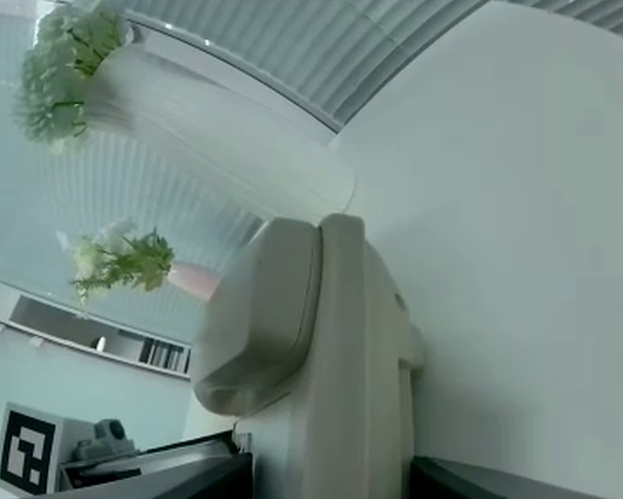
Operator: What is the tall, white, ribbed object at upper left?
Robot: a vase
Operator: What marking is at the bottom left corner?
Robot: a black and white square code marker
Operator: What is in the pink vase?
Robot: white flowers and green leaves
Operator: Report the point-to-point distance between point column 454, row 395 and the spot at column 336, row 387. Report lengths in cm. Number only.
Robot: 6.2
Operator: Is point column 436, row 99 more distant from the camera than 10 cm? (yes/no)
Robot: Yes.
